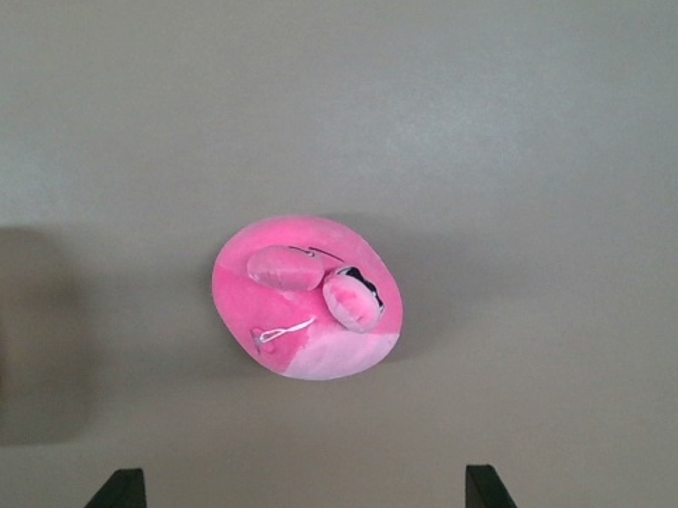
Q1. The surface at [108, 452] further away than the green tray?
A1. Not found.

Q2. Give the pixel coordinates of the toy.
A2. [308, 298]

